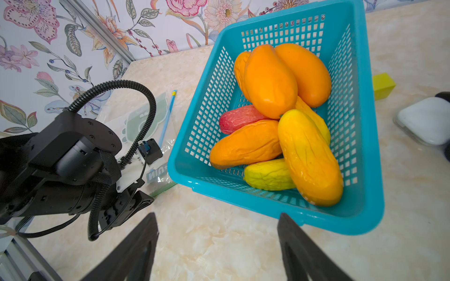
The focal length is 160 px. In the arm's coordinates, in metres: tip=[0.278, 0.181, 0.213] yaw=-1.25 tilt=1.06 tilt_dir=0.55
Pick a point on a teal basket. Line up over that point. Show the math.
Teal basket: at (325, 25)
Spot straight below the gripper: (267, 234)
Offset right in the image ≈ 0.167 m
Offset up in the image ≈ 0.315 m
Image right, in the arm's axes = (cos(yaw), sin(yaw)) = (cos(-1.25), sin(-1.25)) = (0.315, -0.949)
Image up, in the arm's axes = (-sin(yaw), cos(yaw)) = (0.949, 0.315)
Move = offset right × image right + offset up × image up = 0.167 × (0.315, -0.949) + 0.315 × (0.949, 0.315) = (0.352, -0.059) m
Goal = tip + move = (0.278, 0.181) + (0.352, -0.059) = (0.630, 0.122) m
Distance to move = √(0.352² + (-0.059)²) = 0.357 m
Lined up before moving (within 0.02 m)? 0.357 ≥ 0.02, so no
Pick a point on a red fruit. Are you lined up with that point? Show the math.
Red fruit: at (244, 115)
Spot straight below the gripper: (267, 234)
Offset right in the image ≈ -0.008 m
Offset up in the image ≈ 0.184 m
Image right, in the arm's axes = (cos(yaw), sin(yaw)) = (cos(-1.25), sin(-1.25)) = (0.315, -0.949)
Image up, in the arm's axes = (-sin(yaw), cos(yaw)) = (0.949, 0.315)
Move = offset right × image right + offset up × image up = -0.008 × (0.315, -0.949) + 0.184 × (0.949, 0.315) = (0.172, 0.066) m
Goal = tip + move = (0.278, 0.181) + (0.172, 0.066) = (0.450, 0.247) m
Distance to move = √(0.172² + 0.066²) = 0.184 m
Lined up (within 0.02 m)? 0.184 ≥ 0.02, so no
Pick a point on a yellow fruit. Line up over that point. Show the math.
Yellow fruit: at (313, 166)
Spot straight below the gripper: (267, 234)
Offset right in the image ≈ 0.074 m
Offset up in the image ≈ 0.062 m
Image right, in the arm's axes = (cos(yaw), sin(yaw)) = (cos(-1.25), sin(-1.25)) = (0.315, -0.949)
Image up, in the arm's axes = (-sin(yaw), cos(yaw)) = (0.949, 0.315)
Move = offset right × image right + offset up × image up = 0.074 × (0.315, -0.949) + 0.062 × (0.949, 0.315) = (0.082, -0.051) m
Goal = tip + move = (0.278, 0.181) + (0.082, -0.051) = (0.360, 0.130) m
Distance to move = √(0.082² + (-0.051)²) = 0.097 m
Lined up before moving (within 0.02 m)? 0.097 ≥ 0.02, so no
